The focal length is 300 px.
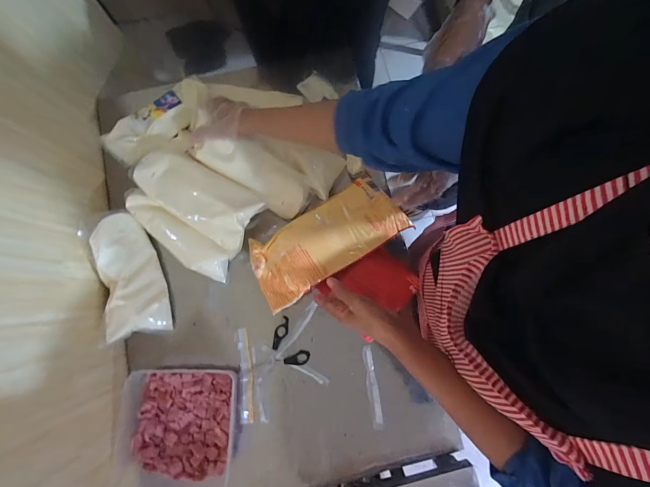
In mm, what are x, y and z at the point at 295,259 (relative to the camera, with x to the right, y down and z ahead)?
(-54, 29, 547)

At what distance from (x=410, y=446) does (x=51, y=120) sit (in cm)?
90.7

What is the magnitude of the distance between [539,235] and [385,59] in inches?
59.04

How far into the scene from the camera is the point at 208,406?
0.555 meters

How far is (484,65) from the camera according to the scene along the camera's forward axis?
25.9cm

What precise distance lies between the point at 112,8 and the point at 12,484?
1998 mm

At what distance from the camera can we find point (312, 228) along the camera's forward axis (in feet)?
1.860

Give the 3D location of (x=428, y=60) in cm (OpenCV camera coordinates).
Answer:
(17.5, -31.0, 50.1)

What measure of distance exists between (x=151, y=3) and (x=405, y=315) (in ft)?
6.442

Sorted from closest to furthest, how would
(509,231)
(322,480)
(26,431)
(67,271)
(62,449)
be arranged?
(509,231), (26,431), (62,449), (67,271), (322,480)

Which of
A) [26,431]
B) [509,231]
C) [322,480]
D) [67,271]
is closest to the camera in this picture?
[509,231]

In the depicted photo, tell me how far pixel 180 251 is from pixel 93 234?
155 millimetres

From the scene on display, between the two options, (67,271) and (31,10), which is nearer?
(67,271)

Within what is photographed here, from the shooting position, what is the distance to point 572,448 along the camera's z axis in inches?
8.13

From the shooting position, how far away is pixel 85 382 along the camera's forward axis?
0.492m

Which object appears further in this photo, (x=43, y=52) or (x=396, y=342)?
(x=43, y=52)

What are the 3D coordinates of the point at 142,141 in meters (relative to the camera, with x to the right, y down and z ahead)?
(-0.378, -0.211, 0.612)

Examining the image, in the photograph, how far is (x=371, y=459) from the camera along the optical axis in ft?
1.864

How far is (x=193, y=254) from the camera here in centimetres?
58.5

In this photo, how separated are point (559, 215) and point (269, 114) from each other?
1.381 ft

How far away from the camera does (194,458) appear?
53.6 centimetres

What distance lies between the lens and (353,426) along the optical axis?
1.880 ft

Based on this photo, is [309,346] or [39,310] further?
[309,346]
